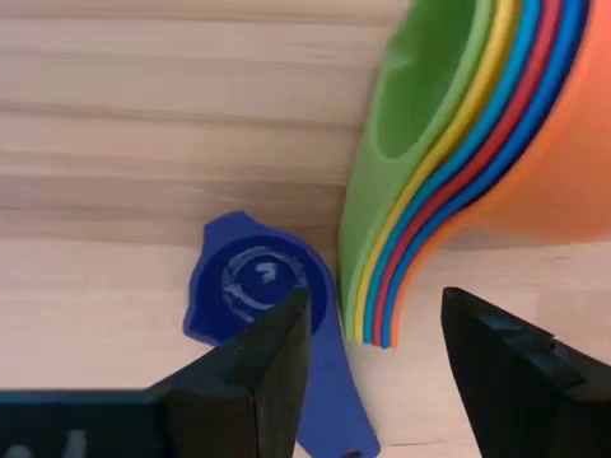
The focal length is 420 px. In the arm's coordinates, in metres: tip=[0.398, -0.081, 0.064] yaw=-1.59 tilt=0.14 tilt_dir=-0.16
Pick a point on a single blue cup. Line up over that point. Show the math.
Single blue cup: at (257, 286)
Going straight down, the gripper lands at: (374, 273)
Offset right in the picture: about -0.043 m
Offset up in the picture: about -0.015 m
Picture right, in the arm's axes = (cos(yaw), sin(yaw)) = (cos(-1.59), sin(-1.59)) = (-0.019, -1.000)
Picture up, in the arm's axes = (-sin(yaw), cos(yaw)) = (1.000, -0.019)
Move = offset right * picture right + offset up * picture up = -0.043 * (-0.019, -1.000) + (-0.015) * (1.000, -0.019) = (-0.014, 0.043) m
Target = tip + move = (0.398, -0.081) + (-0.014, 0.043) = (0.384, -0.038) m
Distance to move = sqrt((-0.014)^2 + 0.043^2) = 0.045 m
Lined up before moving (within 0.02 m)? 0.045 >= 0.02, so no
